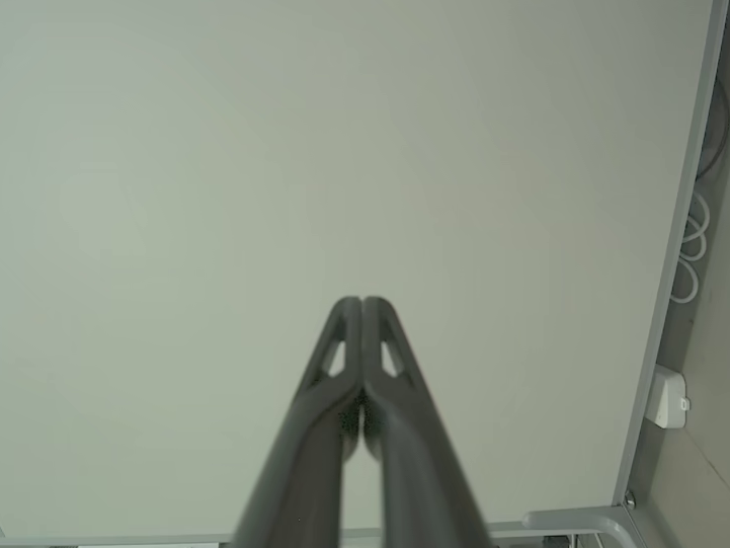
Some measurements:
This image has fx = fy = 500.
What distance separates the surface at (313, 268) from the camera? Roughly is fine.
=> 28 inches
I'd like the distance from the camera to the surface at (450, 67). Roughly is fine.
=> 24 inches
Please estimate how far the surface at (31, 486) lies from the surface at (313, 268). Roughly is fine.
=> 26 inches
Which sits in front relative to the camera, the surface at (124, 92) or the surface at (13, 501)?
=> the surface at (124, 92)
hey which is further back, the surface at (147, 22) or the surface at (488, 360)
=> the surface at (488, 360)
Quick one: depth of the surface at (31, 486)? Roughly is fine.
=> 34 inches
